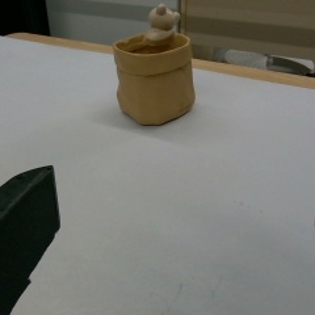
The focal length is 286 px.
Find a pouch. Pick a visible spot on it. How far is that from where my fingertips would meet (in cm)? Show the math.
Where the fingertips would meet: pixel (184, 173), depth: about 11.2 cm
Pouch: pixel (155, 79), depth: about 26.3 cm
Ahead = object depth - fingertip depth = 26.3 - 11.2 = 15.1 cm
Right of the fingertips: about -1.5 cm
Down from the fingertips: about -7.8 cm
Straight-line distance = sqrt(ahead^2 + right^2 + down^2) = sqrt(15.1^2 + (-1.5)^2 + (-7.8)^2) = 17.1 cm
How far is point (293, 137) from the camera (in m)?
0.279
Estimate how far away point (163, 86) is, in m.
0.270
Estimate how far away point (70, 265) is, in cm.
17.2
